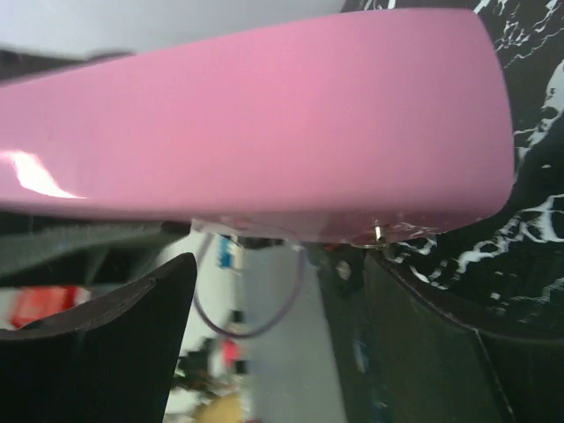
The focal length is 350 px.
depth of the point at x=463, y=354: 69 millimeters
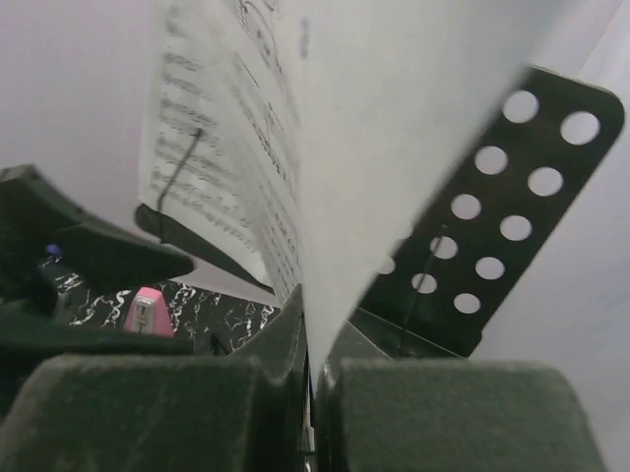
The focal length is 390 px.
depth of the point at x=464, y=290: 355 millimeters
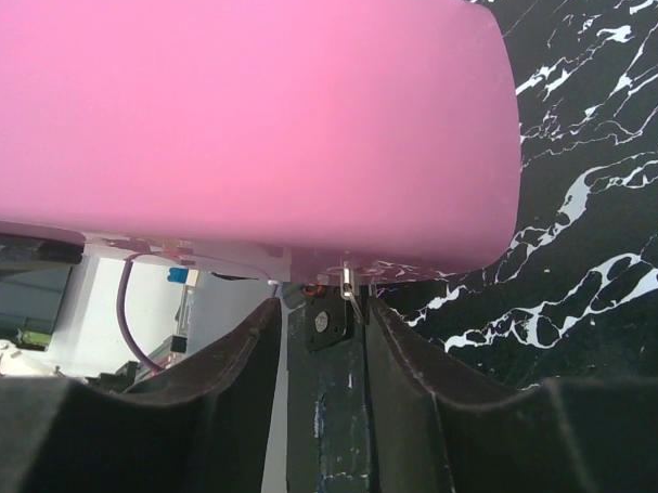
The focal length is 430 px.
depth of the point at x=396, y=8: 112 millimeters
